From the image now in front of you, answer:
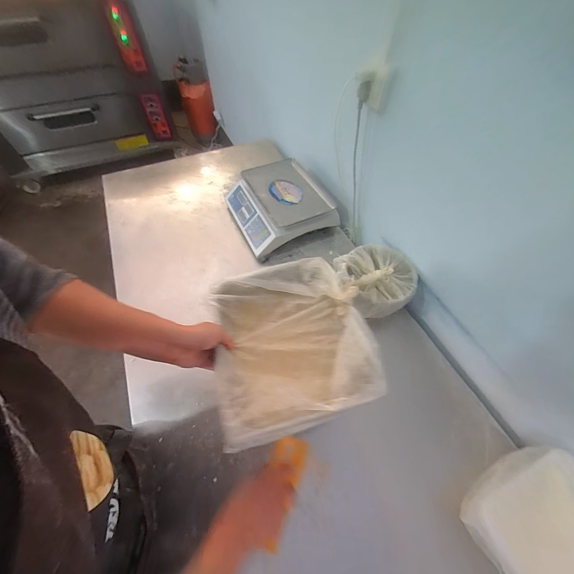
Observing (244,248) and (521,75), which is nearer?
(521,75)

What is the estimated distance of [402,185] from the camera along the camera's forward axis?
3.018ft

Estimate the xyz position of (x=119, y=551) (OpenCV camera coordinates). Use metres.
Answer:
(-0.220, 0.348, 0.330)

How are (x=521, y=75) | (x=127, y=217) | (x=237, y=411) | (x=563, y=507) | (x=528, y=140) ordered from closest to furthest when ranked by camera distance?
1. (x=237, y=411)
2. (x=563, y=507)
3. (x=521, y=75)
4. (x=528, y=140)
5. (x=127, y=217)

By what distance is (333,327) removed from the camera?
47.7 cm

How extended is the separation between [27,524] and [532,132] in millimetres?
1052

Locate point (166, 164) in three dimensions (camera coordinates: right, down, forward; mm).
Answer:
(-587, -598, 1223)

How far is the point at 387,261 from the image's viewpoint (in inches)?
29.03

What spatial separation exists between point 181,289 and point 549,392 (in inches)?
37.93

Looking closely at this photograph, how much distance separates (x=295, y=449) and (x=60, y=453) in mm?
437

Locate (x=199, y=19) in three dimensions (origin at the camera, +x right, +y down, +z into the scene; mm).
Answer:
(-622, -1911, 1792)

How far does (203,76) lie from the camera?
2.156m

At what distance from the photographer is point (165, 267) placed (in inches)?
34.11

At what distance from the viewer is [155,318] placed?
0.419m

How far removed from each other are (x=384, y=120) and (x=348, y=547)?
39.78 inches

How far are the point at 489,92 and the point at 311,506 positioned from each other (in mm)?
958

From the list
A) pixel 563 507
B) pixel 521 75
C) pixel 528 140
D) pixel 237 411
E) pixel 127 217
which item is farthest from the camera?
pixel 127 217

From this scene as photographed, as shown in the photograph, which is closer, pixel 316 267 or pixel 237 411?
pixel 237 411

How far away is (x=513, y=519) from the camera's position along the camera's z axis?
46.0 centimetres

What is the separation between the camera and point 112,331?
39.1 centimetres

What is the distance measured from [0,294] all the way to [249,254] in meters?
0.659

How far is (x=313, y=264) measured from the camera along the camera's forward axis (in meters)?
0.562

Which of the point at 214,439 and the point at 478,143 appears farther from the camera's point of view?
the point at 478,143
